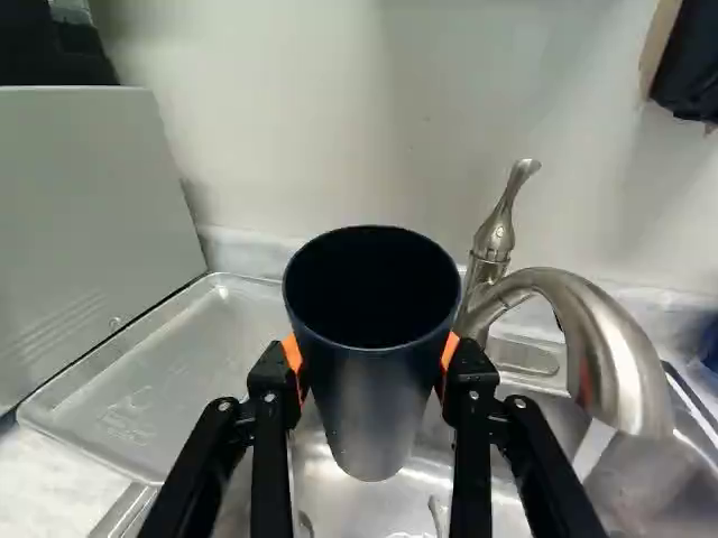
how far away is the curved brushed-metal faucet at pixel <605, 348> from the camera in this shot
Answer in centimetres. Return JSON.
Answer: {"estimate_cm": 15.1}
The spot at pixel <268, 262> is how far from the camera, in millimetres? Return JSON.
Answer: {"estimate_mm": 510}
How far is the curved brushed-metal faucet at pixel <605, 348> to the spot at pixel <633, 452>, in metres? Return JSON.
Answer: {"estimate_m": 0.323}
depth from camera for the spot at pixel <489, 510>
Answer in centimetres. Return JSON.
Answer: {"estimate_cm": 8.2}
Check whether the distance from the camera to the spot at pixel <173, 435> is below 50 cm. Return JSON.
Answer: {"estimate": true}
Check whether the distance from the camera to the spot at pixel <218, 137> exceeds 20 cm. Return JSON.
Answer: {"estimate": true}
